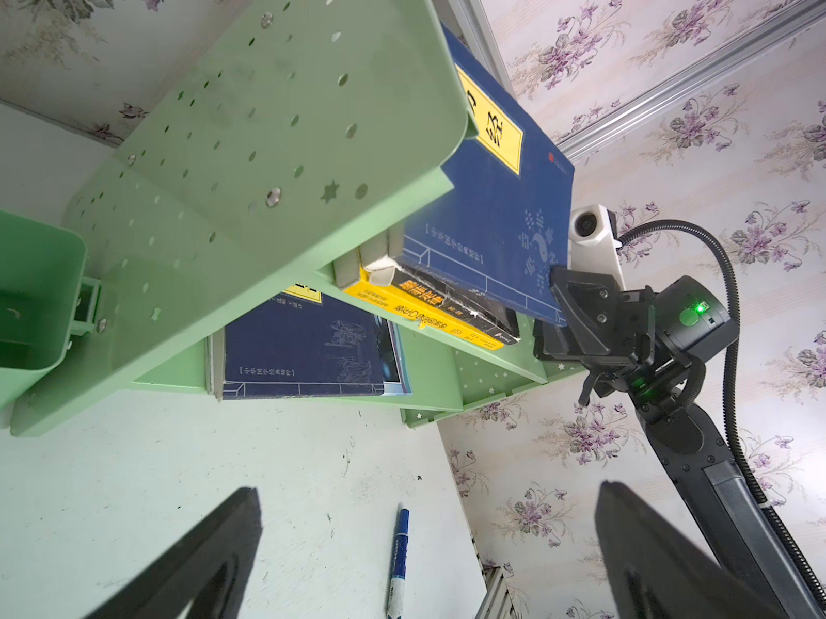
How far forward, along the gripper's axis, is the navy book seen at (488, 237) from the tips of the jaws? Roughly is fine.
14 cm

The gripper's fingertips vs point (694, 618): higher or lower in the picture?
higher

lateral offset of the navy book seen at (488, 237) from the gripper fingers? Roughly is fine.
right 4 cm

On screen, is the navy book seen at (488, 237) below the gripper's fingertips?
no

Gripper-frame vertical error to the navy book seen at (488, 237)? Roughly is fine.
up 3 cm

